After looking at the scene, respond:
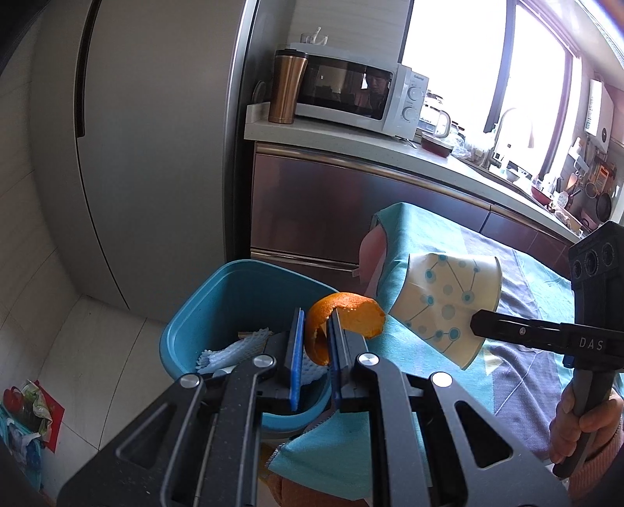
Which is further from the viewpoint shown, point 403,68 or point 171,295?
point 171,295

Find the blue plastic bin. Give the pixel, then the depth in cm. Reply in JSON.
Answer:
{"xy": [218, 312], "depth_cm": 31.6}

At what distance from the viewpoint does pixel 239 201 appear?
2.071 feet

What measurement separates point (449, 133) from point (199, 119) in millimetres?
955

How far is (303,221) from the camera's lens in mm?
654

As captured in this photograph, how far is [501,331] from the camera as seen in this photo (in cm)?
11.7

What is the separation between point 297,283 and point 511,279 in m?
0.384

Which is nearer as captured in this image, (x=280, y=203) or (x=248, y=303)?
(x=248, y=303)

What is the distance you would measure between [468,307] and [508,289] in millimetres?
274

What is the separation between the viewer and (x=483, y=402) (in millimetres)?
151

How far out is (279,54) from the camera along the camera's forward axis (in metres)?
0.423

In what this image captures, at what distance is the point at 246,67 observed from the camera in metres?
0.406

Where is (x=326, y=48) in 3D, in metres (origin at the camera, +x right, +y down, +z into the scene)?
(0.038, -0.596, 0.515)

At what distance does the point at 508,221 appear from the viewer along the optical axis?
0.619 m

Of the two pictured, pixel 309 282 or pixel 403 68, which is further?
pixel 403 68

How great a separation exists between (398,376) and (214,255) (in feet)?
2.023

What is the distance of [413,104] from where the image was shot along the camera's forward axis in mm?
615

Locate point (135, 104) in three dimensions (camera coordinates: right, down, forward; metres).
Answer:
(-0.405, -0.335, 0.350)

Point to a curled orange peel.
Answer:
(343,318)
